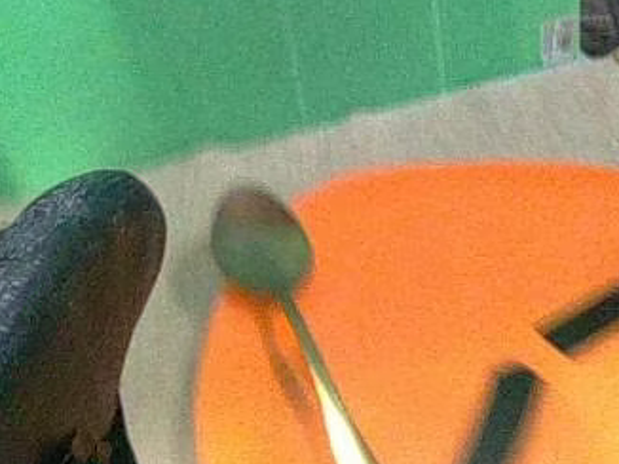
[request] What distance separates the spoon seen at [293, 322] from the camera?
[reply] 28.4 cm.
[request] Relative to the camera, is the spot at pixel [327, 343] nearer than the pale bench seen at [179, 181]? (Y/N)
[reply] Y.
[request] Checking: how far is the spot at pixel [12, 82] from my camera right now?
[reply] 39.9 cm.
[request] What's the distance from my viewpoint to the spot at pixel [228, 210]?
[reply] 31.6 cm.
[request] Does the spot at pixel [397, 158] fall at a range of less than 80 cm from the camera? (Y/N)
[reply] Y.
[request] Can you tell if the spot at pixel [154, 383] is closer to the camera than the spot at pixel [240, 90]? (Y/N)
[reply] Y.
